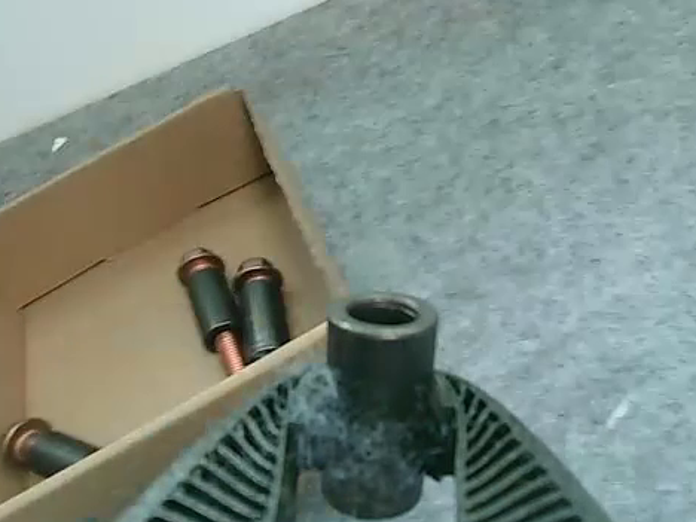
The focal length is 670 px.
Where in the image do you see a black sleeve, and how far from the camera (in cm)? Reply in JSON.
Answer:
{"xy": [384, 342], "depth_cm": 10.1}

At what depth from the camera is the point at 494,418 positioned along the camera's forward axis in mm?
106

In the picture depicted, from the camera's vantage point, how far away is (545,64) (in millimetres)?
316

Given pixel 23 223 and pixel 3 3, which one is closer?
pixel 23 223

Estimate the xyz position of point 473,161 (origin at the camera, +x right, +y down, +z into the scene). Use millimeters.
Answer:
(56, -45, 297)

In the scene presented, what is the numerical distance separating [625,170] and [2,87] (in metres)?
0.38

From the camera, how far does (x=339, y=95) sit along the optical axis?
0.36m

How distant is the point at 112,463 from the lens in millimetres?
213

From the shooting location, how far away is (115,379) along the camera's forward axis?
0.30 meters

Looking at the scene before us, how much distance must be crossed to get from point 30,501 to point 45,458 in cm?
5.6

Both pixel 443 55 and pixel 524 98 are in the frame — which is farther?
pixel 443 55

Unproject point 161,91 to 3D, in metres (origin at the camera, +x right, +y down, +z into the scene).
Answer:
(-0.115, -0.106, 0.432)

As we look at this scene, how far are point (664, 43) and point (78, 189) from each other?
0.27m

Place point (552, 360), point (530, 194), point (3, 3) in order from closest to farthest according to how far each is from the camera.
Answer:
1. point (552, 360)
2. point (530, 194)
3. point (3, 3)

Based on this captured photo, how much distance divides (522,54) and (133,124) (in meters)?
0.24

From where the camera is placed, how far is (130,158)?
313 mm

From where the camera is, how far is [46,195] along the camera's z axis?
1.023 ft

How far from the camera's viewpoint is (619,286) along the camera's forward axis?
23.4 centimetres
